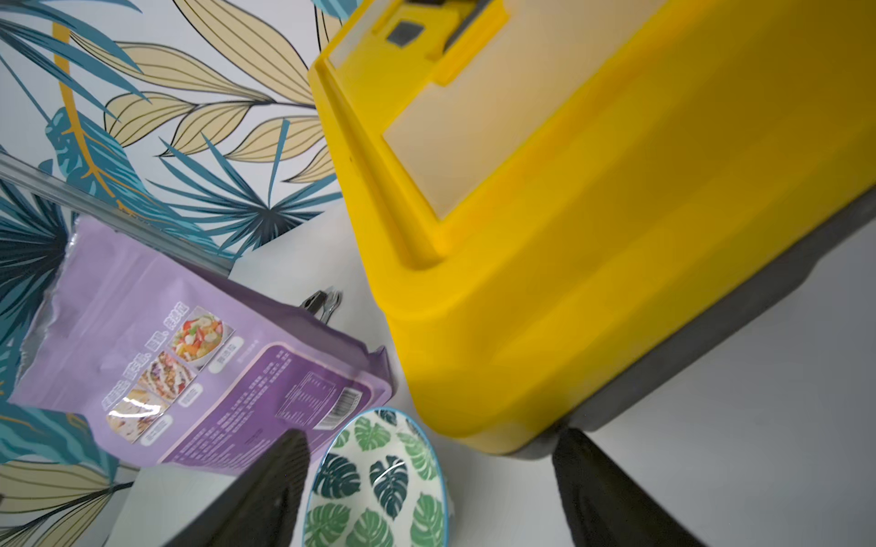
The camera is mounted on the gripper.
Q: Taking rightward in the camera view as positive, is the sideways position of the lilac pouch minus that of the gripper negative or positive?
A. negative
B. positive
A: A.
Q: Viewed in portrait after a clockwise quarter-turn, does the lilac pouch lie toward the bottom or top?
A. top
B. bottom
A: A.
